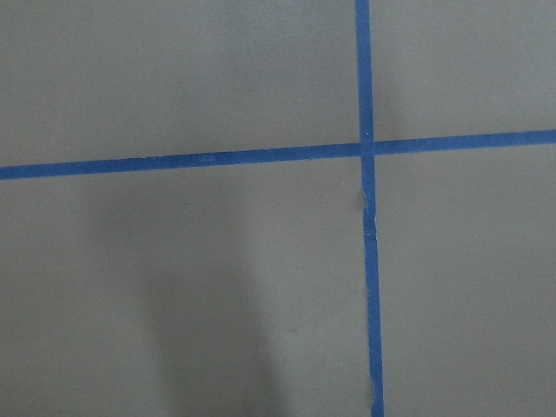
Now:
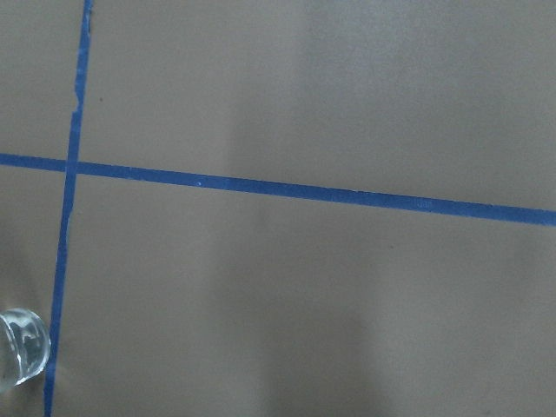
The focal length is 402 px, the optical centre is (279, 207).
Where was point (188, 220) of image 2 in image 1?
out of view
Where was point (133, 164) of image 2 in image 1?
out of view
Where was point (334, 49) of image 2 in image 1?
[97, 24]
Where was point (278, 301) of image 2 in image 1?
[96, 273]
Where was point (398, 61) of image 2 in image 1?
[157, 27]
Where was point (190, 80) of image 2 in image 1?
out of view
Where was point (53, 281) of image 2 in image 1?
out of view
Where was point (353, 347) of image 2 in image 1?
[172, 300]
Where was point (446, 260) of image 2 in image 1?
[235, 205]
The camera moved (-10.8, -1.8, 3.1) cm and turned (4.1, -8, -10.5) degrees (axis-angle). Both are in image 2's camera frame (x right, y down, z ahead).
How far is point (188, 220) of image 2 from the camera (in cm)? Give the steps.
Match in image 1: out of view, so can't triangulate
Depth by eye: about 31.5 cm
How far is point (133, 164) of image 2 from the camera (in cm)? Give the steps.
Match in image 1: out of view, so can't triangulate
Depth by eye: about 32.3 cm
